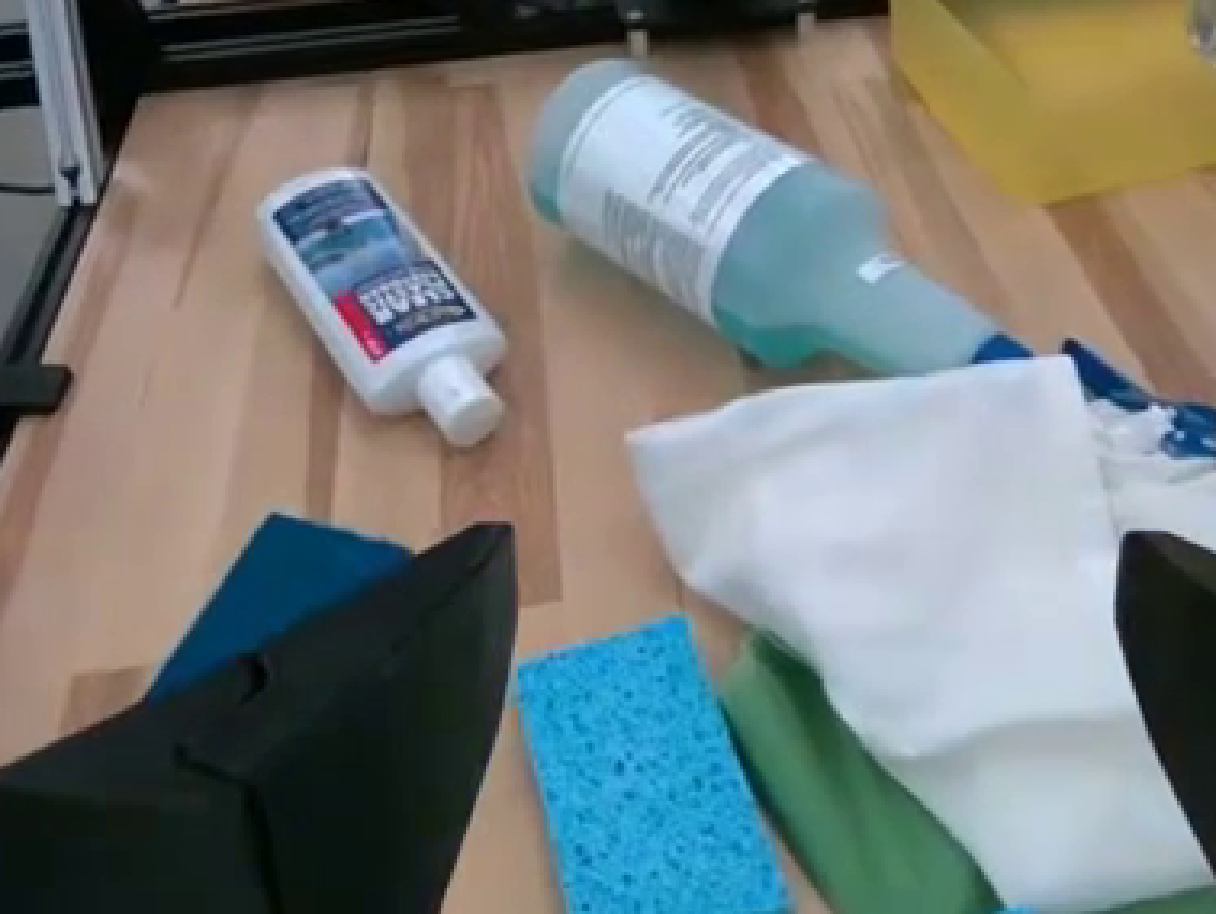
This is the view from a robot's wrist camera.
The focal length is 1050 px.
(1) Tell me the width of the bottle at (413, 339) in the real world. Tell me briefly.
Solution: The true width of the bottle at (413, 339) is 6.4 cm.
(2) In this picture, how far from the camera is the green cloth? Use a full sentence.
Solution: Relative to the camera, the green cloth sits at a depth of 32.1 cm.
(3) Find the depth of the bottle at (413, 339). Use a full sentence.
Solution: The z-distance from the camera to the bottle at (413, 339) is 44.2 cm.
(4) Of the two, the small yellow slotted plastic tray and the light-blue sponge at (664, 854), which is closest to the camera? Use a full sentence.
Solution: Comparing the small yellow slotted plastic tray with the light-blue sponge at (664, 854), the nearer to the camera is the light-blue sponge.
